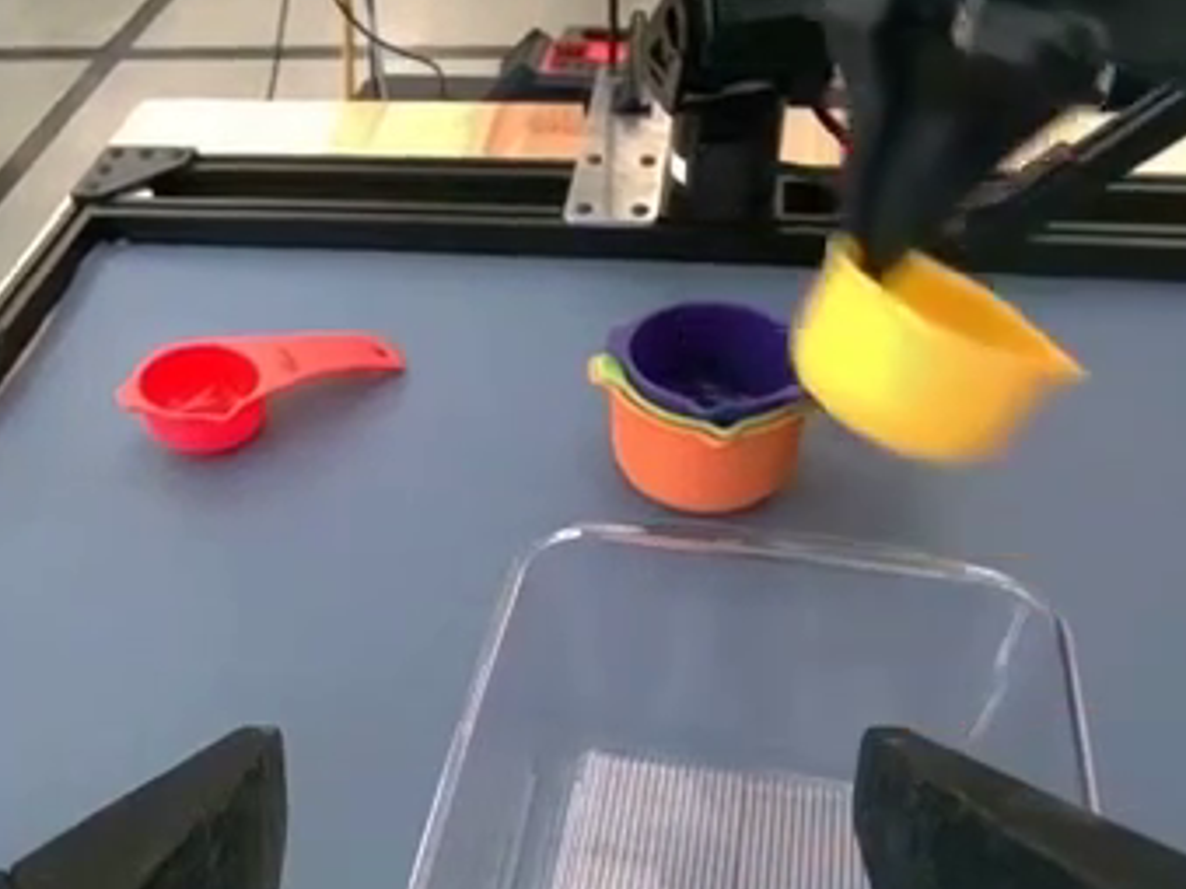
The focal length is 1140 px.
Put a dot at the midpoint of the orange cup at (708, 467) and the yellow cup at (932, 369): is the orange cup at (708, 467) to the dot's left or right?
Answer: left
Which side edge of the image is the yellow cup at (932, 369) not nearer to than the orange cup at (708, 467), left or right?
Answer: left
Towing the yellow cup at (932, 369) and the orange cup at (708, 467) away from the lens together, is the orange cup at (708, 467) the trailing one?
Answer: no
